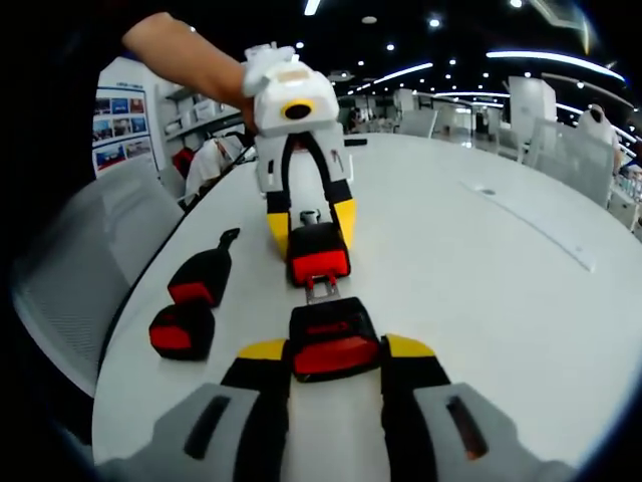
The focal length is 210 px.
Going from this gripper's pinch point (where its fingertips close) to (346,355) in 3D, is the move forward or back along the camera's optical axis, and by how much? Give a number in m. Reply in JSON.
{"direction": "back", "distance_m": 0.026}

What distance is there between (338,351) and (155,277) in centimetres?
26.7

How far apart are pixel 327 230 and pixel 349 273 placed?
0.047 meters

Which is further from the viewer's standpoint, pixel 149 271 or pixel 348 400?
pixel 149 271

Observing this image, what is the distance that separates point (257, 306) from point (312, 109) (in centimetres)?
16.7

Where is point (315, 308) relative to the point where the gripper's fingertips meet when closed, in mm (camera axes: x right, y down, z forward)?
(-12, -23, 1)

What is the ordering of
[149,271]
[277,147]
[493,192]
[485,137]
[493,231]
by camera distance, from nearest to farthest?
[277,147] → [493,231] → [149,271] → [493,192] → [485,137]

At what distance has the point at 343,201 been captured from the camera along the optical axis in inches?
7.78

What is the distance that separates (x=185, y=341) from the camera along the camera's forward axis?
4.25 inches

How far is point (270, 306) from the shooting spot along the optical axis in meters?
0.162

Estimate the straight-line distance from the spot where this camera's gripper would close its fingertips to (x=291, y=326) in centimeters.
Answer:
3.1

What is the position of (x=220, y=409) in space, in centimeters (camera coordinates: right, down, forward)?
(-3.5, 5.2, 4.5)

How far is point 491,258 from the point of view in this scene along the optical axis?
0.169 m

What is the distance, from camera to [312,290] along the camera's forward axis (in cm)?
17.0

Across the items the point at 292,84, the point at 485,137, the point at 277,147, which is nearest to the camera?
the point at 292,84

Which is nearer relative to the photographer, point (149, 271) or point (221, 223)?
point (149, 271)

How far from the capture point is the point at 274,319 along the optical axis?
151 mm

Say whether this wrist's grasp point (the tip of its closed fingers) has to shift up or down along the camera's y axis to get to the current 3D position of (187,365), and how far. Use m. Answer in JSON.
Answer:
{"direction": "down", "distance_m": 0.028}

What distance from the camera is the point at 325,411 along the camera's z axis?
3.55 inches

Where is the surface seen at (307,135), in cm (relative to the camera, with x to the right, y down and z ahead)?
(-2.1, -10.9, 18.7)

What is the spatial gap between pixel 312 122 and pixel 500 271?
22.0 centimetres

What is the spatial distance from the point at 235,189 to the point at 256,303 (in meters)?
0.442

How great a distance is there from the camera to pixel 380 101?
4988 millimetres

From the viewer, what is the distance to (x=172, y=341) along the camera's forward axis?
107 millimetres

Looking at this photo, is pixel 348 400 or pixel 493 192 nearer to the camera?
pixel 348 400

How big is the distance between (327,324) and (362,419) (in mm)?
59

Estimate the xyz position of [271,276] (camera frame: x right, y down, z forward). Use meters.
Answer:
(-0.055, 0.029, 0.195)
